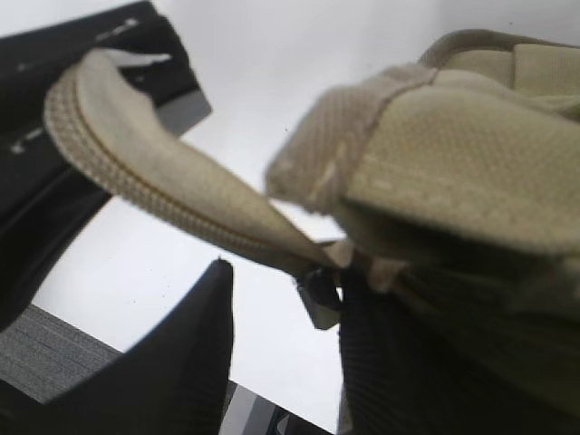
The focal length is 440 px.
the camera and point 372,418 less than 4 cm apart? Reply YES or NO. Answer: NO
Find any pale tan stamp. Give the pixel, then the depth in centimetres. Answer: I'd need a view that shows the pale tan stamp, and this one doesn't.
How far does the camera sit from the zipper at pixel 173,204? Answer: ~8.0 cm
